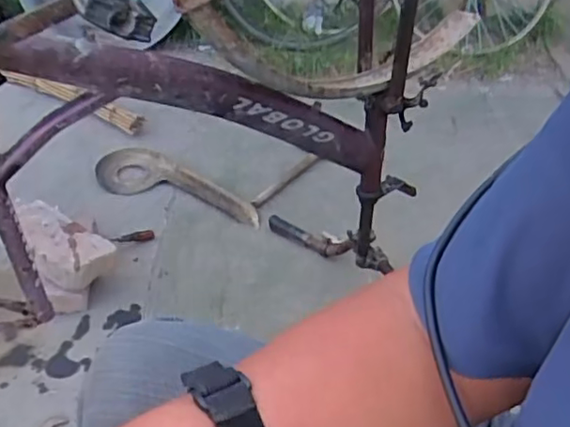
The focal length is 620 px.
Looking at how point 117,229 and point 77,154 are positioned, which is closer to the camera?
point 117,229

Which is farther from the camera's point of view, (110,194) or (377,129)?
(110,194)

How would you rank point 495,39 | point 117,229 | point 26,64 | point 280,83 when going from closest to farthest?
point 26,64 → point 280,83 → point 117,229 → point 495,39

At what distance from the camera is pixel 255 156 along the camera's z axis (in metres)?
1.529

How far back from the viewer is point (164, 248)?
50.47 inches

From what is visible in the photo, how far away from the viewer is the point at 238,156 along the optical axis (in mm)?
1527

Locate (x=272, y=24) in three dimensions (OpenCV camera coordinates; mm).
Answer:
(-41, -617, 2058)

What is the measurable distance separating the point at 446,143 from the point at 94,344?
0.936m

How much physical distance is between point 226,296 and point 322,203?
1.152 feet

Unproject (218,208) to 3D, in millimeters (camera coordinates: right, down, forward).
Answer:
(-151, -10, 1405)

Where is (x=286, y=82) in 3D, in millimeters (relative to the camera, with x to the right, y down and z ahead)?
(2, -162, 775)

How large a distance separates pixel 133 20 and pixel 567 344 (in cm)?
44.0

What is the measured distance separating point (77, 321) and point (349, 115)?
2.074 feet

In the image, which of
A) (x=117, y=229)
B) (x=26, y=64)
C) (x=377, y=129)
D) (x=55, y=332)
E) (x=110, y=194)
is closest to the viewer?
(x=26, y=64)

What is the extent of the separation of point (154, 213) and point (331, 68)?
0.711 meters

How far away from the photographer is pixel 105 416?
42.9 centimetres

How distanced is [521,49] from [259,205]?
0.973 meters

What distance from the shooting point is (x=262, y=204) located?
1.385 m

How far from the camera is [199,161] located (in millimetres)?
1530

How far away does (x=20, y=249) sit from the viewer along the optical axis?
2.660ft

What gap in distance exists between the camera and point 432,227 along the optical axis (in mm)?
1445

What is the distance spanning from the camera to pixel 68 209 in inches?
52.31

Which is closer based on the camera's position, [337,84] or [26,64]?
[26,64]
